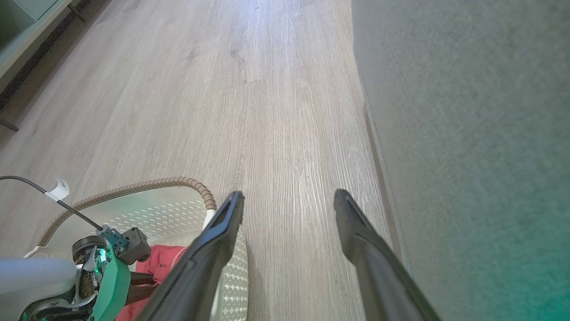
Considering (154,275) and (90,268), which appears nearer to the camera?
(90,268)

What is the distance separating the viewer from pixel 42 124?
34.05 inches

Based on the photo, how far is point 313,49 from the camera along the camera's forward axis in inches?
23.42

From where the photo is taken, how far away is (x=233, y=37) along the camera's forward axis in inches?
29.44

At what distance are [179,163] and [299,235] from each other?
1.088 ft

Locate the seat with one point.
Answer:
(473, 111)

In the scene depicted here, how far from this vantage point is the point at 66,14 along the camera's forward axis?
1.45 m

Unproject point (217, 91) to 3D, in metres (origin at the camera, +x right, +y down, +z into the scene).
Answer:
(-0.186, -0.188, 0.622)

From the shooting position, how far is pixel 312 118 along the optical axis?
478mm

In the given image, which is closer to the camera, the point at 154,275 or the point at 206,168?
the point at 154,275

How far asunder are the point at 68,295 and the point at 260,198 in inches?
10.70

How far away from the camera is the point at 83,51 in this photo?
1.14 meters

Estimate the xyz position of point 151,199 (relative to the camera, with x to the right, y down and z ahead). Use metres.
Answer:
(-0.179, 0.052, 0.305)

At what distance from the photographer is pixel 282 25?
27.46 inches

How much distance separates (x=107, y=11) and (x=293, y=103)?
1.66 metres

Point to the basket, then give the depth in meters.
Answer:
(150, 210), 0.326 meters

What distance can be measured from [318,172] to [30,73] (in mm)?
1869

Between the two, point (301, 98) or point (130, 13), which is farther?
point (130, 13)

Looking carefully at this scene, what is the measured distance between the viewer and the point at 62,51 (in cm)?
126.2
